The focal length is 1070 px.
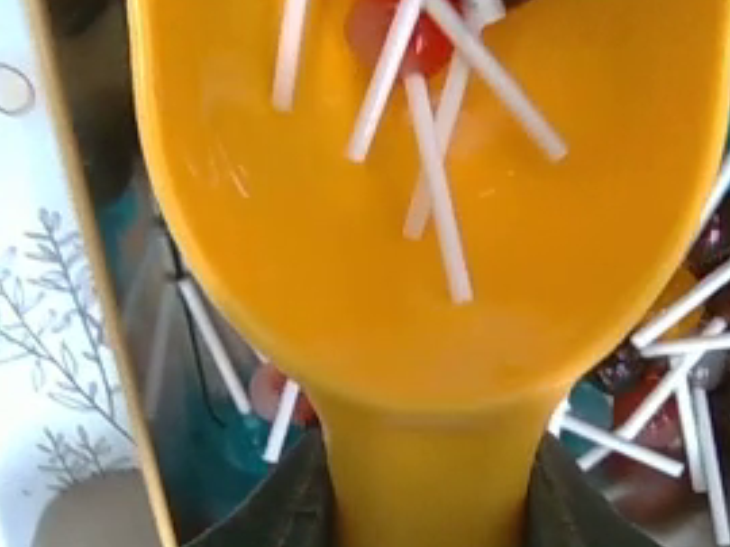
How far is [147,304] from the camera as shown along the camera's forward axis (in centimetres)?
16.4

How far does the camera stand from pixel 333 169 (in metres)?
0.12

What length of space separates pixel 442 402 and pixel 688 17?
0.150ft

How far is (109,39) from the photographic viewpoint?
0.14 metres

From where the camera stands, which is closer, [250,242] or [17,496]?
[250,242]

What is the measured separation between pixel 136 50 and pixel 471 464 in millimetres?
53

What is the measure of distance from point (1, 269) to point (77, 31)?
79 millimetres

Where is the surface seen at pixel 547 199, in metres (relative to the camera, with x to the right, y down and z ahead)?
(0.020, -0.008, 0.117)

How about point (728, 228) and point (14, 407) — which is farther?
point (14, 407)

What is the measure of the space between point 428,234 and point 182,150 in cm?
2.9

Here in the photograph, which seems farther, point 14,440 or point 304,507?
point 14,440

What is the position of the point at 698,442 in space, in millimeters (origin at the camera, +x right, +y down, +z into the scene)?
(61, 31, 188)

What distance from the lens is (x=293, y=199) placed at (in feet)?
0.38

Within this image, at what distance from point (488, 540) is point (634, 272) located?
0.109 ft

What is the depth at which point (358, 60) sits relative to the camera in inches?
4.85

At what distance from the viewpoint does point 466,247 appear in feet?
0.39

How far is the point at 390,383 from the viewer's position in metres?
0.11

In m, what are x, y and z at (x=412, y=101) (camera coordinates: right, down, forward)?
(0.006, -0.019, 0.121)

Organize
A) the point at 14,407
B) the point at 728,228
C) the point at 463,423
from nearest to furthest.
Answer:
the point at 463,423
the point at 728,228
the point at 14,407

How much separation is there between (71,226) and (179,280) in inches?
0.93

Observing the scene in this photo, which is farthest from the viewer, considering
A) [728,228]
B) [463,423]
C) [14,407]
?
[14,407]

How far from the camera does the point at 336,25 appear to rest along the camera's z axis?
0.12 metres

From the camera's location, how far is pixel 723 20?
3.99 inches
